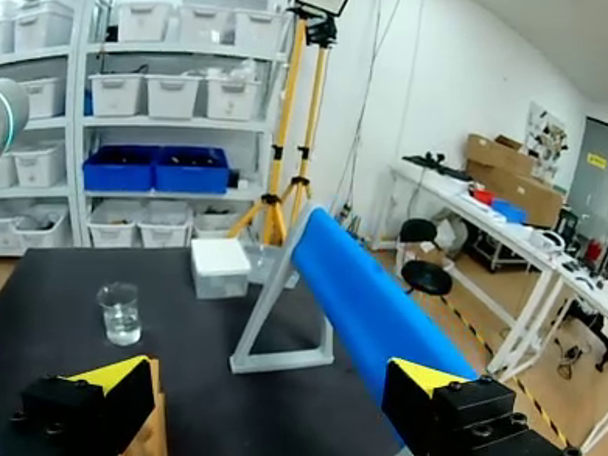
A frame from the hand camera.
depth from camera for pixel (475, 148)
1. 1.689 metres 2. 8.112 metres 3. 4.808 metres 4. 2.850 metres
4. 2.850 metres
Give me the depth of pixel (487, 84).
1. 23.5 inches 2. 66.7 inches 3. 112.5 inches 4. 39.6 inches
3. 112.5 inches
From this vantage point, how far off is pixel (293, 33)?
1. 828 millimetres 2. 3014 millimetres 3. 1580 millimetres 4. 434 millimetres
3. 1580 millimetres
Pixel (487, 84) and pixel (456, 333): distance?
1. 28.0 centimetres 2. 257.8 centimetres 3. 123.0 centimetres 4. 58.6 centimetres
2. 257.8 centimetres
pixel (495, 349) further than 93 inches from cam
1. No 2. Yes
1. No
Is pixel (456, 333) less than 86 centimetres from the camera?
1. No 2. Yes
1. No
